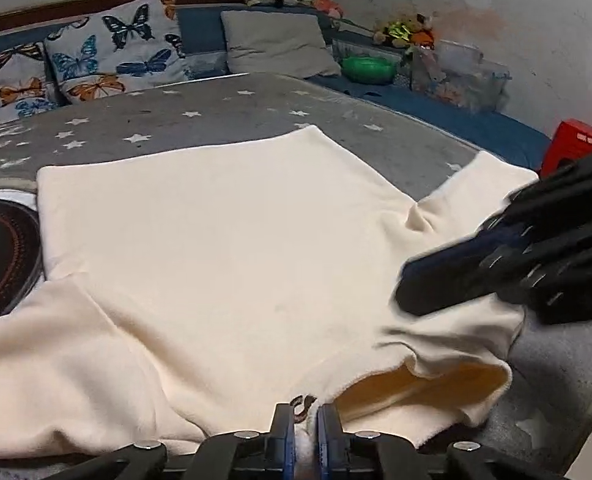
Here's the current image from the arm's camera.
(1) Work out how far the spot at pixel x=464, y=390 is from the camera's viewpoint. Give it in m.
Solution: 0.173m
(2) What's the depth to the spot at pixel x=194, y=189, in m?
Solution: 0.354m
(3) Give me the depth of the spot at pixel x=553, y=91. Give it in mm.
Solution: 1813mm
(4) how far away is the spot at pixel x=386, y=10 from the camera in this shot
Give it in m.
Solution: 2.355m
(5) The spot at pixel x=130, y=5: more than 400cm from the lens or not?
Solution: no
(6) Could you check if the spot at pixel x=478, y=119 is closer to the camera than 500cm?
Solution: yes
